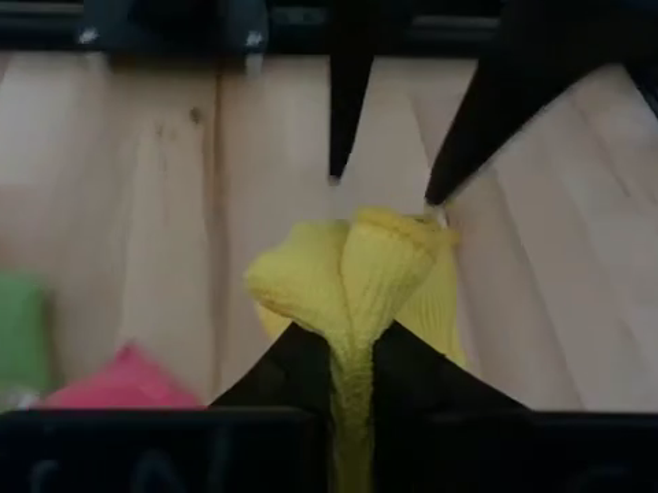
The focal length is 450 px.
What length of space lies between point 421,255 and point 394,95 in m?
0.254

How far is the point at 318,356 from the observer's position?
75 mm

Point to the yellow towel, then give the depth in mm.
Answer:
(352,280), 97 mm

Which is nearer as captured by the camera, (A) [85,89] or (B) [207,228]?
(B) [207,228]

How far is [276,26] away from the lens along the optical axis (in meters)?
0.320

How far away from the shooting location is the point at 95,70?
11.65 inches

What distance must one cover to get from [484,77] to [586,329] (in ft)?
0.586

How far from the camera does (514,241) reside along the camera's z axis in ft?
0.915

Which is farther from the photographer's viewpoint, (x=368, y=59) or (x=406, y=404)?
(x=368, y=59)

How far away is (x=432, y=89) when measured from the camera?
33.8cm

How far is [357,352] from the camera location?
86 millimetres

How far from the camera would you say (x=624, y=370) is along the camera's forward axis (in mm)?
247

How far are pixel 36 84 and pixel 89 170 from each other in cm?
8.4

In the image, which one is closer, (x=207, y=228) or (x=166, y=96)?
(x=207, y=228)

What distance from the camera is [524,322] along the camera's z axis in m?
0.252

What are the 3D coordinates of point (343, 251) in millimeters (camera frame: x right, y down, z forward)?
(3, 1, 104)

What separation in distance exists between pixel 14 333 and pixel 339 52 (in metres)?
0.183

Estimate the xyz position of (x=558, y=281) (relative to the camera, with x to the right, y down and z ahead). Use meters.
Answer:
(0.136, 0.021, 0.269)
